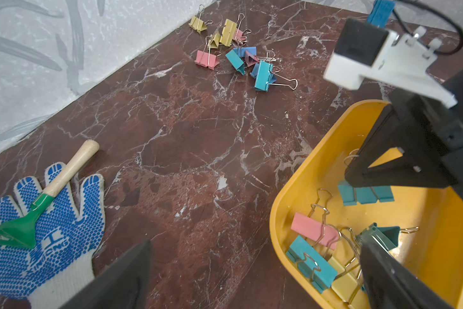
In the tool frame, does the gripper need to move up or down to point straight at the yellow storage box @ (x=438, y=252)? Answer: For pointing at the yellow storage box @ (x=438, y=252), the required vertical shift in the end effector's frame is down.
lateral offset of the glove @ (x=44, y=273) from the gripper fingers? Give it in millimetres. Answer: 245 millimetres left to line up with the glove @ (x=44, y=273).
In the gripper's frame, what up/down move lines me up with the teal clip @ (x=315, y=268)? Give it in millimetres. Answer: In the end effector's frame, the vertical correction needed to align with the teal clip @ (x=315, y=268) is 128 millimetres down.
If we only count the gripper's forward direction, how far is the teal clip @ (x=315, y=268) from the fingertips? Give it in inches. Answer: It's 3.0 inches.
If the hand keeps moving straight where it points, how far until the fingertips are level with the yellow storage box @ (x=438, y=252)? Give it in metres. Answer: 0.087 metres in the pointing direction.
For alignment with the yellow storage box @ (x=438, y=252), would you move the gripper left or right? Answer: Should be right.
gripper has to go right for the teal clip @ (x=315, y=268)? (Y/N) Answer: Y
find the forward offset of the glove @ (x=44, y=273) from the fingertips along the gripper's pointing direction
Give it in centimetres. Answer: Approximately 9.1 centimetres.
